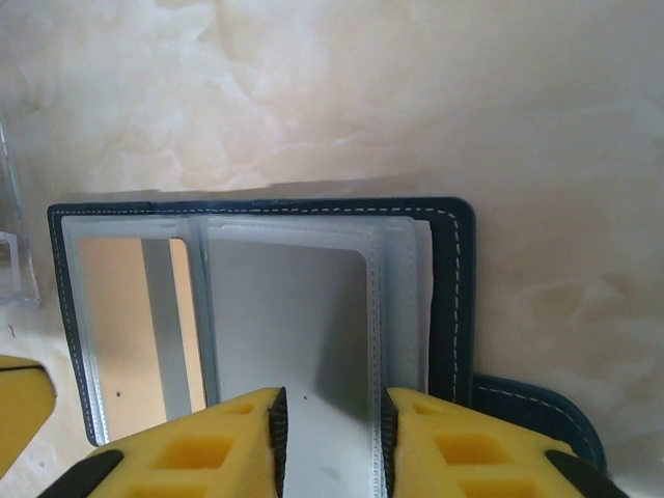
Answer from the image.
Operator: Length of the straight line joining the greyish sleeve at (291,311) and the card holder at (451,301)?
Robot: As the crow flies, the greyish sleeve at (291,311) to the card holder at (451,301) is 4.2 centimetres.
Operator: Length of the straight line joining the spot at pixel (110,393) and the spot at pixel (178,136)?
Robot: As the crow flies, the spot at pixel (110,393) to the spot at pixel (178,136) is 10.4 centimetres.
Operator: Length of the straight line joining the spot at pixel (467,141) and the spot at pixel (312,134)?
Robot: As the crow flies, the spot at pixel (467,141) to the spot at pixel (312,134) is 3.9 centimetres.
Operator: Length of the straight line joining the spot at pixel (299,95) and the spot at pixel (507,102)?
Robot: As the crow flies, the spot at pixel (299,95) to the spot at pixel (507,102) is 5.1 centimetres.
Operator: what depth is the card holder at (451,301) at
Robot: In this image, the depth of the card holder at (451,301) is roughly 9.3 centimetres.
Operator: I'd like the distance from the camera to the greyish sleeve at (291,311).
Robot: Measured from the camera, the greyish sleeve at (291,311) is 11.0 centimetres away.
